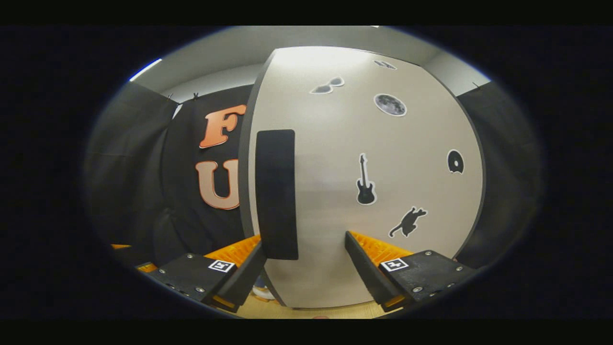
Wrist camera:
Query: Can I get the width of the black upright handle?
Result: 33 millimetres
